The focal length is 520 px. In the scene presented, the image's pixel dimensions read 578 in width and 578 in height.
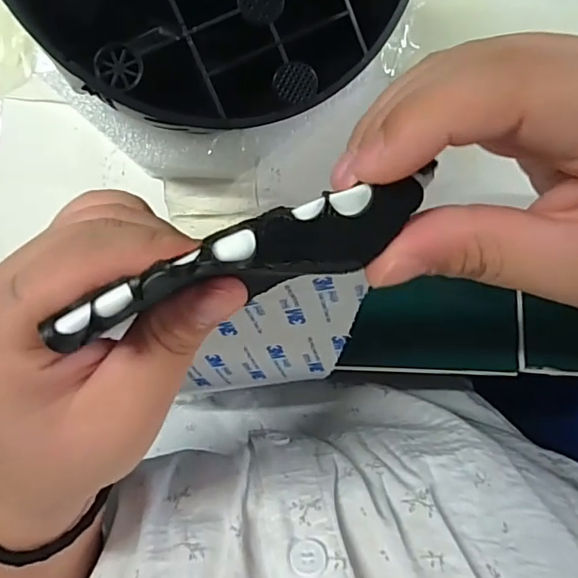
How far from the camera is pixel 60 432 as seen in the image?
146mm

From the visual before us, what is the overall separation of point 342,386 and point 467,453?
0.319ft

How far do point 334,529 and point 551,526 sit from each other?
74 millimetres

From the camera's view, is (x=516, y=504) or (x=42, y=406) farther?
(x=516, y=504)

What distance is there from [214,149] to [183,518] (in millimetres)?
154

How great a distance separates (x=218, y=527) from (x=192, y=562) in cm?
1.6

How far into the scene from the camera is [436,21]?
9.84 inches

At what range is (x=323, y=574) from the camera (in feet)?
0.67

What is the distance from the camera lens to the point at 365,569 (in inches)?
8.36

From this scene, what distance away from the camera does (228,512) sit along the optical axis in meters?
0.23

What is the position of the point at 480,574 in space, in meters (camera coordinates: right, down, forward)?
(0.060, 0.089, 0.201)

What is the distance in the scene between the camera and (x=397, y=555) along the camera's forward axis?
20.8 cm

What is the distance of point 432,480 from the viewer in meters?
0.23

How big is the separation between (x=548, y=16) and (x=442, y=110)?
0.652 ft

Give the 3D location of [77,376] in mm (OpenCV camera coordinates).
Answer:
(-60, 22, 146)

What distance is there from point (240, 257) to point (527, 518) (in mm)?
154

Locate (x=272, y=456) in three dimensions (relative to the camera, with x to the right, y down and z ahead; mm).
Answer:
(-10, 73, 263)

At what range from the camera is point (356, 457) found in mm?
253

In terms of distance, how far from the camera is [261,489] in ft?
0.79
